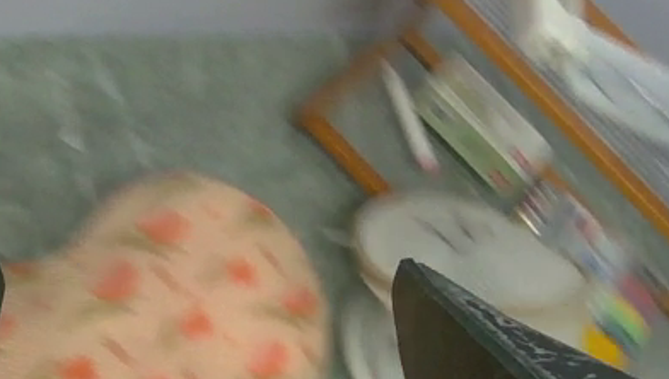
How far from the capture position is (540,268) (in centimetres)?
49.8

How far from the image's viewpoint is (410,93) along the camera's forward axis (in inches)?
26.58

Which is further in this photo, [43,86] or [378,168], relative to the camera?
[378,168]

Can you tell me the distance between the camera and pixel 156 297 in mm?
422

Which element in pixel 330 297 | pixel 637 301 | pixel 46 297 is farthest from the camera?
pixel 637 301

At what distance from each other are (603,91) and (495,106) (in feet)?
0.377

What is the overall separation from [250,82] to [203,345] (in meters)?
0.253

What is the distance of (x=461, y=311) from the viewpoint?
0.115m

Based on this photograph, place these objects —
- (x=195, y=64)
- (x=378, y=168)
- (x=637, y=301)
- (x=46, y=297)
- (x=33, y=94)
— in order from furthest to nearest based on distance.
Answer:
(x=637, y=301) → (x=378, y=168) → (x=195, y=64) → (x=33, y=94) → (x=46, y=297)

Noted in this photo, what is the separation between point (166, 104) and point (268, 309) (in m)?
0.189

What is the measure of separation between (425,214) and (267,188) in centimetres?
12.1

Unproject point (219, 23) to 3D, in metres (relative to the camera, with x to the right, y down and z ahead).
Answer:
(-0.097, -0.139, 0.607)

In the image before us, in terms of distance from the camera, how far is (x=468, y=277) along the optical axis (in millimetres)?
472

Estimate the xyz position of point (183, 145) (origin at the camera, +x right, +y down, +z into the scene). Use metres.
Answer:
(-0.115, -0.033, 0.548)

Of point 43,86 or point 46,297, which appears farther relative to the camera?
point 43,86

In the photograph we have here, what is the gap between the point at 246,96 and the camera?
1.973 ft

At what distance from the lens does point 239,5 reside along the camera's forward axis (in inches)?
23.66

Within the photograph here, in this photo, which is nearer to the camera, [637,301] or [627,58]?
[627,58]

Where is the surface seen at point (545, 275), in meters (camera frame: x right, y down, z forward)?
(0.130, 0.054, 0.490)

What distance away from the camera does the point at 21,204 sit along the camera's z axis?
0.460 meters

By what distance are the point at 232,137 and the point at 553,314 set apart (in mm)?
263

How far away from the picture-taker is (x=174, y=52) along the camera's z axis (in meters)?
0.585

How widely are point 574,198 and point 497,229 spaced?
6.97 inches
